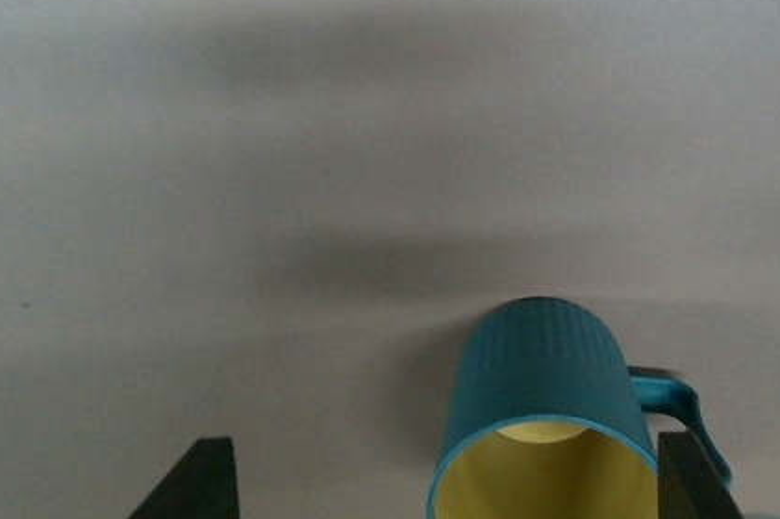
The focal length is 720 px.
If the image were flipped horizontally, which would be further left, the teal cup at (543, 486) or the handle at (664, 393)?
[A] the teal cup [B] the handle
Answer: B
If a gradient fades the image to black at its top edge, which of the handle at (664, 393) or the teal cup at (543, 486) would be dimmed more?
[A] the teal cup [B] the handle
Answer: B
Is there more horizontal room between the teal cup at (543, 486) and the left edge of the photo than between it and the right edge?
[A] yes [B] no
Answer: A
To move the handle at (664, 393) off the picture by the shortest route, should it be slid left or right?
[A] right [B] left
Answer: A
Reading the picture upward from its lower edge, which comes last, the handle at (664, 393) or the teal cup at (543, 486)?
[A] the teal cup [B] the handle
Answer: B
